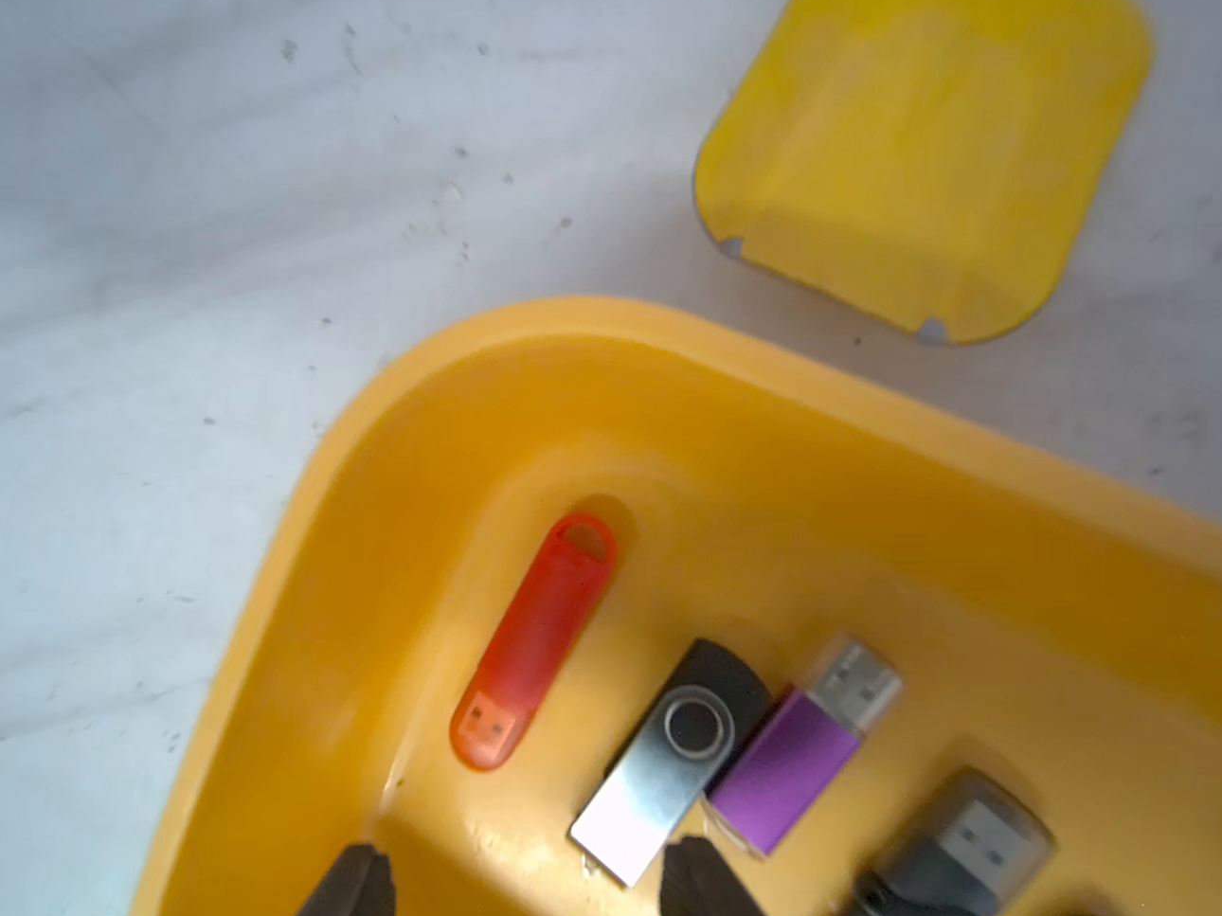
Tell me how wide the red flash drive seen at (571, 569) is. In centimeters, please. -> 1.7 cm
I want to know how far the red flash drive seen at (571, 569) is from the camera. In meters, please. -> 0.149 m
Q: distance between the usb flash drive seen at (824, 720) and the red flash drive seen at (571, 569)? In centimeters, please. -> 6.1 cm
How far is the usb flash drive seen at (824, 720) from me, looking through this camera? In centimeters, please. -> 13.2 cm
